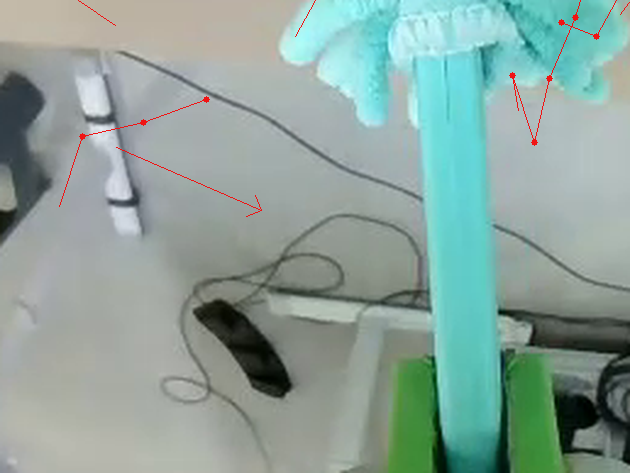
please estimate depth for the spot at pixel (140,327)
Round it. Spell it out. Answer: Two hundred twenty-four centimetres
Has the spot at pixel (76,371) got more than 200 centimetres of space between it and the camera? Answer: Yes
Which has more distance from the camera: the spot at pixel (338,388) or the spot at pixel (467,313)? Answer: The spot at pixel (338,388)
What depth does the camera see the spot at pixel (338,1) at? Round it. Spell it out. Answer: Twelve centimetres
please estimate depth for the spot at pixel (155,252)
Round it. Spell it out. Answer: Two hundred centimetres
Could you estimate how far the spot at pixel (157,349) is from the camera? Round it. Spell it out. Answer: Two hundred thirty centimetres
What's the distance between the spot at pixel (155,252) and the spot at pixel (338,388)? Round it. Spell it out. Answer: Fifty-nine centimetres
